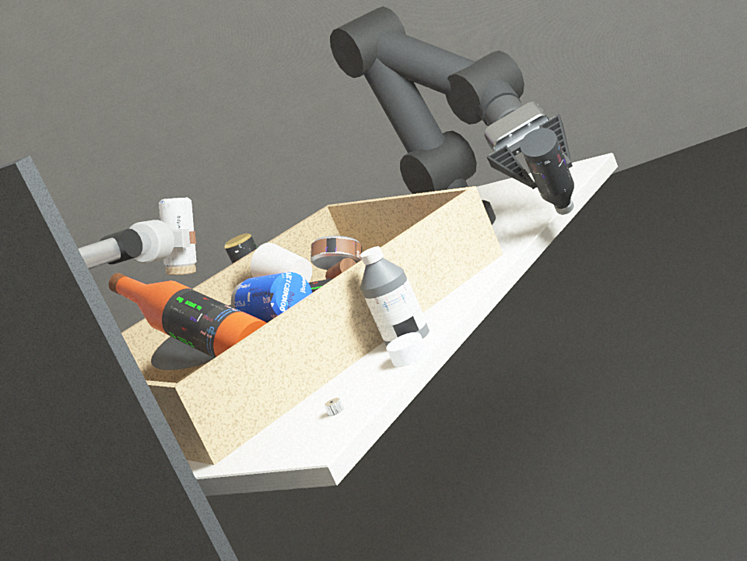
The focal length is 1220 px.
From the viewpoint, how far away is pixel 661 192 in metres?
4.52

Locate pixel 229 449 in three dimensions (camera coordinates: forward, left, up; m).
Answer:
(1.625, 0.192, -0.224)

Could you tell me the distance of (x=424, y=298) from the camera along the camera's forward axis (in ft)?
6.02

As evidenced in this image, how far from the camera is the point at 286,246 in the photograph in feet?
7.07

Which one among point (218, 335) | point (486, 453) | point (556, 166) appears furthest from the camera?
point (486, 453)

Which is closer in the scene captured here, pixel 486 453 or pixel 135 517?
pixel 135 517

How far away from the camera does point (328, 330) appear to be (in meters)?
1.73

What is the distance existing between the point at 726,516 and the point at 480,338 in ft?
5.02

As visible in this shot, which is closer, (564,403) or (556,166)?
(556,166)

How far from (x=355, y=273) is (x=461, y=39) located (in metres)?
3.33

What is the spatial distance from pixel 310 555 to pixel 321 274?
1.07 meters

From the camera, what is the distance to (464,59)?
2028 millimetres

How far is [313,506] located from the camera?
3269mm

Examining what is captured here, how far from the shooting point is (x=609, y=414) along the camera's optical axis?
10.038ft

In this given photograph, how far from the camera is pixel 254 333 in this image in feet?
5.43

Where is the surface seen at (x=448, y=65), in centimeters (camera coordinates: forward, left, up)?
(202.0, -12.4, 35.6)

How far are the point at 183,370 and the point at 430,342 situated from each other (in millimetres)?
513
